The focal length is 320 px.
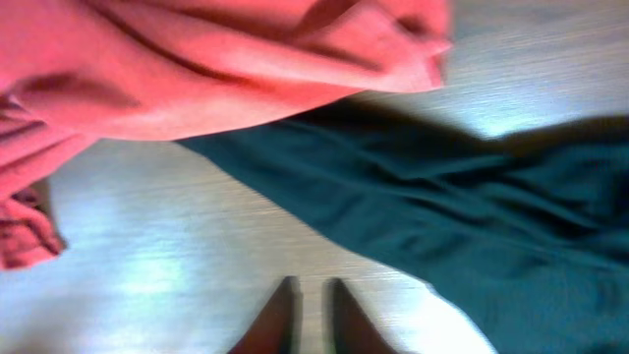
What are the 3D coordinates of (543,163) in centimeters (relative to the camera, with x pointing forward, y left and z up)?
(20.4, -15.0, 0.8)

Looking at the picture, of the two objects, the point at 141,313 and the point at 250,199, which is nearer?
the point at 250,199

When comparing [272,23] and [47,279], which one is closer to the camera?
[272,23]

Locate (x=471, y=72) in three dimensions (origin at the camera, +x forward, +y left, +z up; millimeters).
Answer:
(201, -101, 65)

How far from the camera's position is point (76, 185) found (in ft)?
0.873

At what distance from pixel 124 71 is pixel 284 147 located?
113 mm

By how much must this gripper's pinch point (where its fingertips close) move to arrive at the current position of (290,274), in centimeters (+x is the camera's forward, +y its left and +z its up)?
(18.8, 1.9, -5.3)

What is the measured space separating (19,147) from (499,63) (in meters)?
0.344

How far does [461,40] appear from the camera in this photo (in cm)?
19.4

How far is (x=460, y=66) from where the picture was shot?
0.655 ft

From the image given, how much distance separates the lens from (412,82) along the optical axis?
200 mm

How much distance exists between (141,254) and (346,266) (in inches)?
7.36

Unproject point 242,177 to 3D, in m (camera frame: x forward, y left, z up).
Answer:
(0.235, 0.051, -0.001)

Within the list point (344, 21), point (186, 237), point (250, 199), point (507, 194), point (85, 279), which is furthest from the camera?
point (85, 279)

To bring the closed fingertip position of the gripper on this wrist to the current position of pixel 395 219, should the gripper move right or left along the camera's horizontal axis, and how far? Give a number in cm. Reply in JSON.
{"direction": "right", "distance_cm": 5.9}

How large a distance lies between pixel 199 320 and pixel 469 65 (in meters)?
0.325

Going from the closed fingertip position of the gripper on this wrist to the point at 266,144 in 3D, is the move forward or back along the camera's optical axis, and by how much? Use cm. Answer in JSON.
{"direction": "forward", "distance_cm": 12.8}

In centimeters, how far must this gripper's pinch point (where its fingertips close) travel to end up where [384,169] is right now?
13.3

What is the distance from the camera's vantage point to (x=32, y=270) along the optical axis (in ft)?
1.026

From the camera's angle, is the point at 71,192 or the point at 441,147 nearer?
the point at 441,147

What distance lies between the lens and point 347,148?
8.46 inches

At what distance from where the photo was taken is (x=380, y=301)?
11.26 inches

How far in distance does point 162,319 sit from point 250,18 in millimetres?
298

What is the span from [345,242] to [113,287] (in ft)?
0.784

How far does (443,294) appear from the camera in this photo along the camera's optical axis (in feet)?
0.844

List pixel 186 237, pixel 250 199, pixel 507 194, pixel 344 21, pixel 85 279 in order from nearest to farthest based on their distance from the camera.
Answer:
pixel 344 21 < pixel 507 194 < pixel 250 199 < pixel 186 237 < pixel 85 279

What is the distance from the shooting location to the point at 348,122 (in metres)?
0.219
